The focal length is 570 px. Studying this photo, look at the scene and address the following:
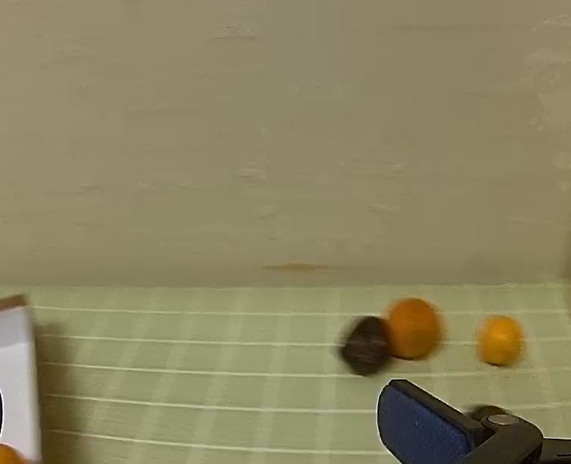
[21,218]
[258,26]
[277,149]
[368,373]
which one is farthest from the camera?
[21,218]

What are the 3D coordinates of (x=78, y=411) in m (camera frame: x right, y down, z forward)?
(-0.141, 0.125, 0.369)

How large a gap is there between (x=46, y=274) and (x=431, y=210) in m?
0.369

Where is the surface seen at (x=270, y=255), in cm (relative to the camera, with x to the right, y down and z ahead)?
(-1.3, 2.0, 50.5)

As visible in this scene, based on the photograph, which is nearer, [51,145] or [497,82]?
[497,82]

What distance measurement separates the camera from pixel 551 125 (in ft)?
1.406

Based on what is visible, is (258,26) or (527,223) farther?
(527,223)

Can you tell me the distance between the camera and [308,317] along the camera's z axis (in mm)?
450

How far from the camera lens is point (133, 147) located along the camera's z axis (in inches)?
18.56

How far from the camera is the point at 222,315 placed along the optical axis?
45.9cm

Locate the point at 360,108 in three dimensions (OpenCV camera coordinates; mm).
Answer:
(59, -95, 441)

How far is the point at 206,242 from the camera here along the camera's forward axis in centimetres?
50.6

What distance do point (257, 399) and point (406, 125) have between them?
0.235 m

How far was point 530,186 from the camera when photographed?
0.454 metres

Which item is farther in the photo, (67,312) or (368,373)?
(67,312)

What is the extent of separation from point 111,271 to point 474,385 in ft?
1.123

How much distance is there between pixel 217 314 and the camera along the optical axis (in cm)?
46.3

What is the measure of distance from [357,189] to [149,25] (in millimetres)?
212

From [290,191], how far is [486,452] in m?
0.401

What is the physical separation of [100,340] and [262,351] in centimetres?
13.3

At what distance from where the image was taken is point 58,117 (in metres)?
0.463

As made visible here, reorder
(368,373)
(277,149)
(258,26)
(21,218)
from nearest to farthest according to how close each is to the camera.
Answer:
(368,373), (258,26), (277,149), (21,218)

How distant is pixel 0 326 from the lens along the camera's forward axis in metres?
0.423
